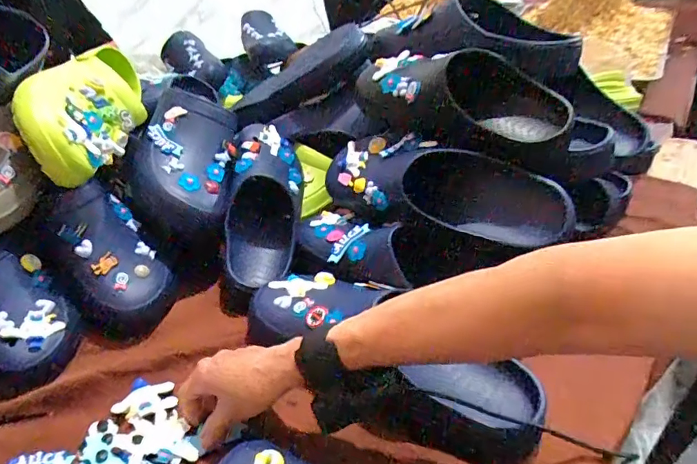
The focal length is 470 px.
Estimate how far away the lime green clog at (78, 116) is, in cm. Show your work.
Edge pixels: (21, 139), (140, 79)
Actual size ~ 17.0 cm
Size in pixels = sqrt((140 - 21)**2 + (139 - 79)**2) = 133 px
Depth = focal length * actual size / size in pixels = 470 * 17.0 / 133 = 60.1 cm
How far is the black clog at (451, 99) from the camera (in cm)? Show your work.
Edge pixels: (356, 85), (573, 109)
Actual size ~ 26.1 cm
Size in pixels = sqrt((573 - 356)**2 + (109 - 85)**2) = 218 px
Depth = focal length * actual size / size in pixels = 470 * 26.1 / 218 = 56.3 cm
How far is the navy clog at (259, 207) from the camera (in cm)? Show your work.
Edge pixels: (271, 124), (253, 290)
Actual size ~ 22.5 cm
Size in pixels = sqrt((271 - 253)**2 + (290 - 124)**2) = 167 px
Depth = focal length * actual size / size in pixels = 470 * 22.5 / 167 = 63.3 cm
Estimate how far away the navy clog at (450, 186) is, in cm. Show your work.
Edge pixels: (330, 162), (574, 231)
Actual size ~ 29.9 cm
Size in pixels = sqrt((574 - 330)**2 + (231 - 162)**2) = 254 px
Depth = focal length * actual size / size in pixels = 470 * 29.9 / 254 = 55.3 cm
